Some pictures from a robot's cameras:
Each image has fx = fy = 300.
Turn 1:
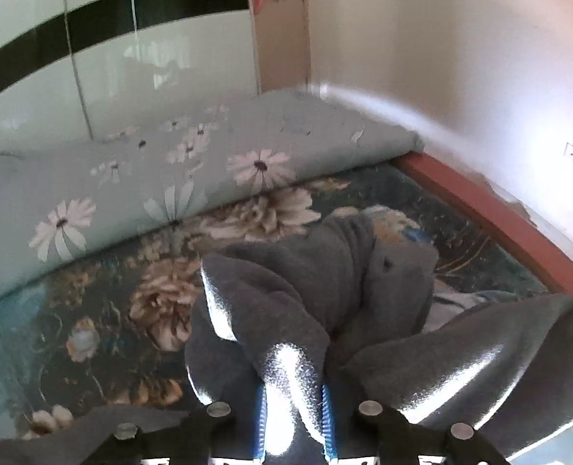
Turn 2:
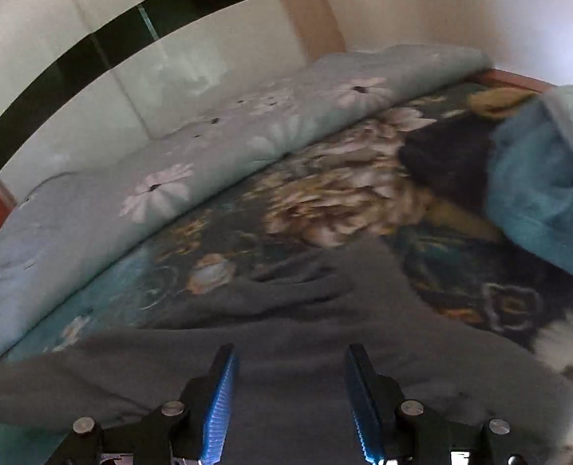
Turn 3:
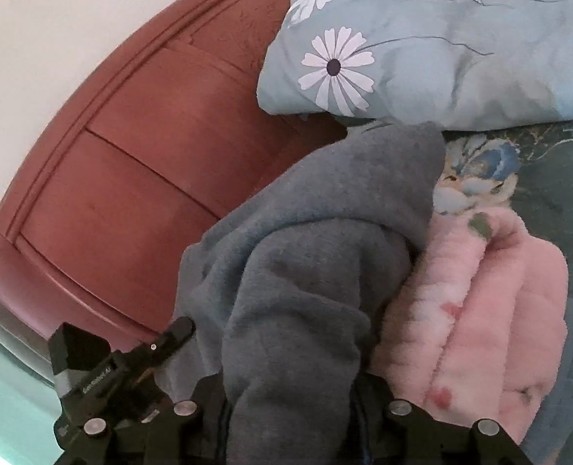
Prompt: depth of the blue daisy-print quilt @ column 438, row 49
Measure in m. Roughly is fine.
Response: From the lens, the blue daisy-print quilt @ column 438, row 49 is about 0.3 m away.

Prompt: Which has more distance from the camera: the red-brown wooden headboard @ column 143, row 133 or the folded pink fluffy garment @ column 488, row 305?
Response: Comparing how far the folded pink fluffy garment @ column 488, row 305 and the red-brown wooden headboard @ column 143, row 133 are from the camera, the farther is the red-brown wooden headboard.

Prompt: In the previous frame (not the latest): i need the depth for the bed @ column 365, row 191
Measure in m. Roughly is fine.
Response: The bed @ column 365, row 191 appears at a camera distance of 0.4 m.

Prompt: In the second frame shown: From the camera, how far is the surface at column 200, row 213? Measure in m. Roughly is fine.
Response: The surface at column 200, row 213 appears at a camera distance of 0.5 m.

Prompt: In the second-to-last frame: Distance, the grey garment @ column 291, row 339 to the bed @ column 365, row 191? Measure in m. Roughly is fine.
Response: The direct distance between the grey garment @ column 291, row 339 and the bed @ column 365, row 191 works out to 0.2 m.

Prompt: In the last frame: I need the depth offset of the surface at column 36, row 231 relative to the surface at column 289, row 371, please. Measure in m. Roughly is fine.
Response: Compared with the surface at column 289, row 371, the surface at column 36, row 231 is farther from the lens by 0.4 m.

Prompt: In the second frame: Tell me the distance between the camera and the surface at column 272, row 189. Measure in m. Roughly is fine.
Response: The surface at column 272, row 189 appears at a camera distance of 0.5 m.

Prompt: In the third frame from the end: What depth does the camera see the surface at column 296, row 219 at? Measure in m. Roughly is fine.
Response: Relative to the camera, the surface at column 296, row 219 sits at a depth of 0.6 m.

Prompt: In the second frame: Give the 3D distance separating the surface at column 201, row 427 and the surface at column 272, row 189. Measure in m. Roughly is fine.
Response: The surface at column 201, row 427 and the surface at column 272, row 189 are 0.4 m apart.

